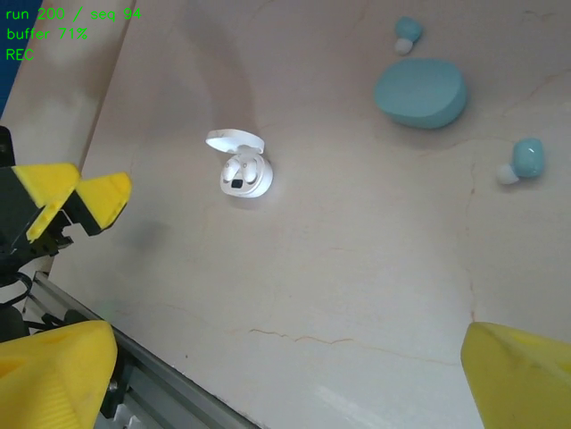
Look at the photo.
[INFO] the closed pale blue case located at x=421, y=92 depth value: 222 mm.
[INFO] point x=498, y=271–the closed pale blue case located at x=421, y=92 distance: 117 mm.
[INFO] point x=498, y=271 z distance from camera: 193 mm.
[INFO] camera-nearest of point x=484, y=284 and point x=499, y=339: Point x=499, y=339.
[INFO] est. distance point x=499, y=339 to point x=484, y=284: 133 mm.
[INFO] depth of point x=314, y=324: 258 mm.
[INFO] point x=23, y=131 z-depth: 617 mm.
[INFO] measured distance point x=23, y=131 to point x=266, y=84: 511 mm.
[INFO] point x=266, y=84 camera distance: 364 mm.
